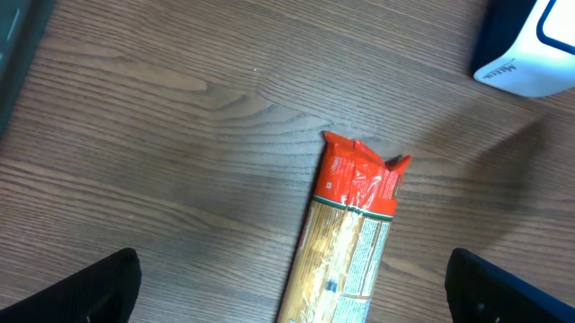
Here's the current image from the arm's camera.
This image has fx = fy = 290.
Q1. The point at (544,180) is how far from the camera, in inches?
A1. 13.5

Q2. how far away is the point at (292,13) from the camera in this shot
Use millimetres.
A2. 299

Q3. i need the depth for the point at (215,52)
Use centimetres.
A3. 29.0

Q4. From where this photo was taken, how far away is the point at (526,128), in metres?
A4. 0.338

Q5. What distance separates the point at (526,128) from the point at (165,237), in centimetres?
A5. 41.8

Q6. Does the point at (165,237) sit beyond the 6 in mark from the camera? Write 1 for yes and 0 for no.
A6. 1

